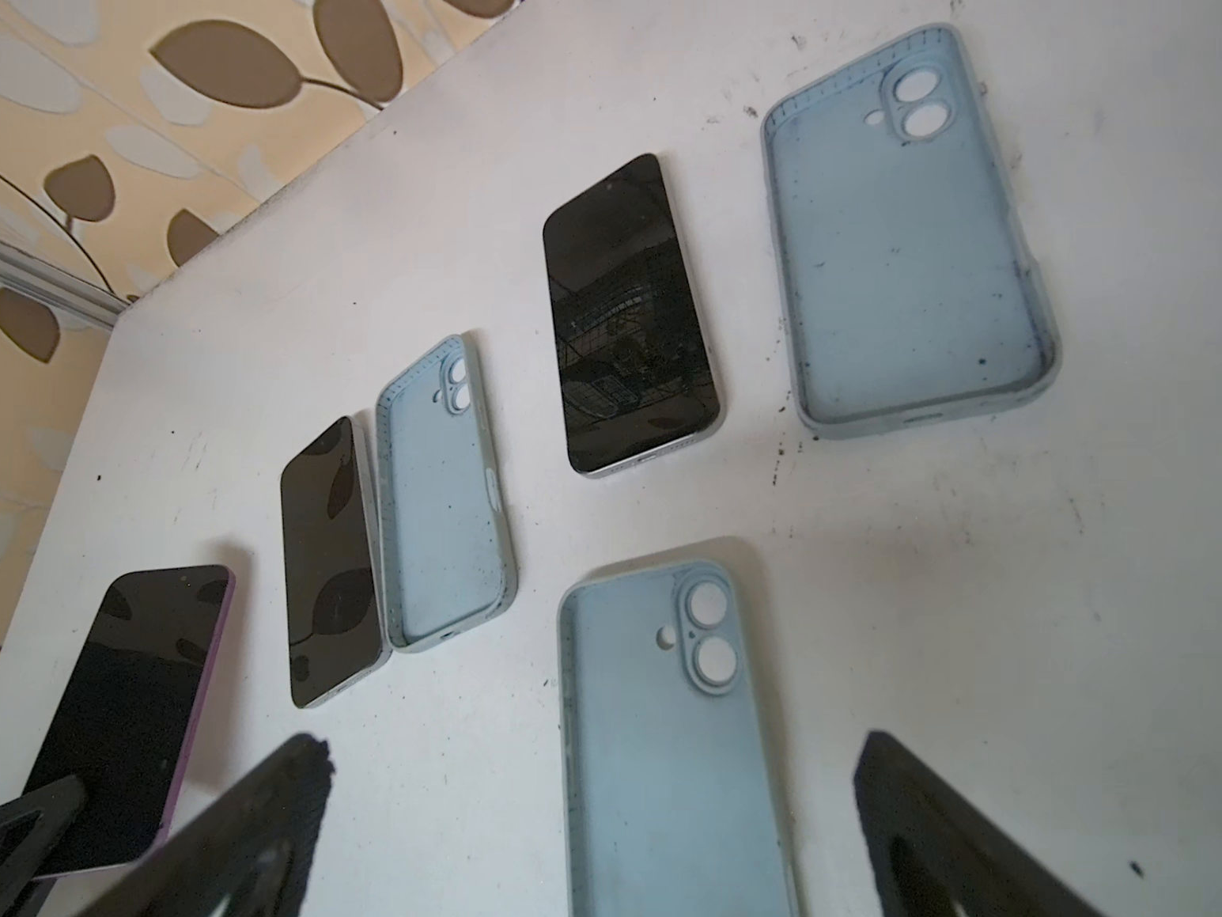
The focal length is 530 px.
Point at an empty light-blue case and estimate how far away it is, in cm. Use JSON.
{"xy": [674, 782], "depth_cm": 18.0}
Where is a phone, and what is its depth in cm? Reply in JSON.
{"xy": [131, 708], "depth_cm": 29.8}
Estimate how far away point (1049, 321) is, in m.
0.156
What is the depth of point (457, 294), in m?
0.327
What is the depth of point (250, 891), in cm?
7.1
